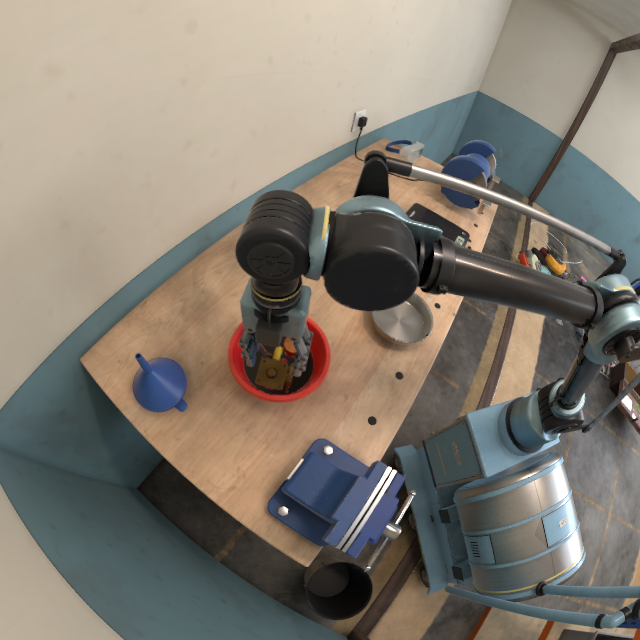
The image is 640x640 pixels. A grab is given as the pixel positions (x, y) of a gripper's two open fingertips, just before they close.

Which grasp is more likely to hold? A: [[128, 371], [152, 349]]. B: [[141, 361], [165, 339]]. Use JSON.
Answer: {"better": "A", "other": "finger_hits_object"}

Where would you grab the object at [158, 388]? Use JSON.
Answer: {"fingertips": [[135, 373], [152, 355]]}

